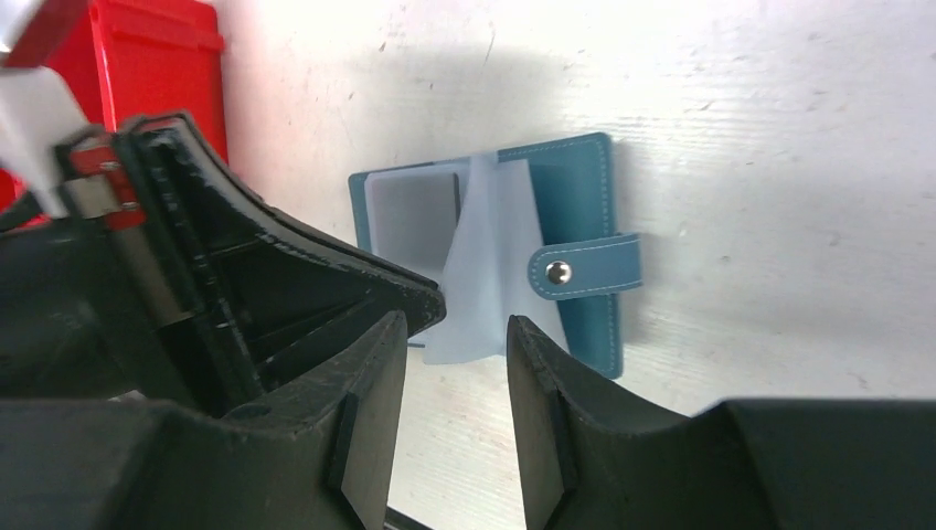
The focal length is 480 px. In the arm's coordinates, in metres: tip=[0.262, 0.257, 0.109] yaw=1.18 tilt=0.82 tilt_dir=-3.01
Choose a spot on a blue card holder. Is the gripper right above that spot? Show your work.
Blue card holder: at (586, 251)
Going straight down, the gripper lands at: (528, 281)
Offset right in the image ~ 0.024 m
Offset up in the image ~ 0.015 m
Image right, in the arm's axes = (cos(yaw), sin(yaw)) = (cos(1.18), sin(1.18)) = (0.381, 0.925)
Image up, in the arm's axes = (-sin(yaw), cos(yaw)) = (-0.925, 0.381)
Move = offset right * image right + offset up * image up = 0.024 * (0.381, 0.925) + 0.015 * (-0.925, 0.381) = (-0.005, 0.028) m
New position = tip + move = (0.262, 0.257) + (-0.005, 0.028) = (0.257, 0.285) m
Distance to move = sqrt((-0.005)**2 + 0.028**2) = 0.028 m
Lined up (within 0.02 m)? 0.028 >= 0.02, so no
